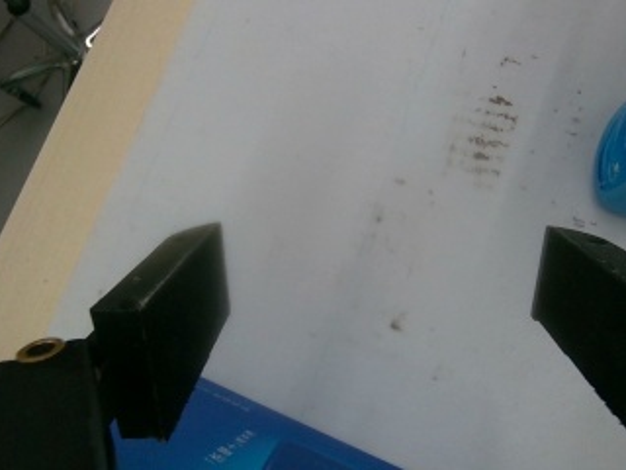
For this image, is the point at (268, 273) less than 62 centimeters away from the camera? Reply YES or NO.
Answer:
YES
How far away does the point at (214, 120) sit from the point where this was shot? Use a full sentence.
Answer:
The image puts the point at (214, 120) at a depth of 34.3 centimeters.
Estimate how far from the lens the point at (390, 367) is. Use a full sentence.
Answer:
The point at (390, 367) lies at roughly 28.5 centimeters from the camera.
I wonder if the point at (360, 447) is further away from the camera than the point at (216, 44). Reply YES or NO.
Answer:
NO
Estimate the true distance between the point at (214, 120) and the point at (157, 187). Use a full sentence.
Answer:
A straight line from the point at (214, 120) to the point at (157, 187) would be 6.9 centimeters long.
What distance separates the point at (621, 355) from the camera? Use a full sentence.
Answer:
The point at (621, 355) lies at roughly 7.2 centimeters from the camera.
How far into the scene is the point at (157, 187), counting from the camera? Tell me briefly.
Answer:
The point at (157, 187) sits 34.1 centimeters from the camera.
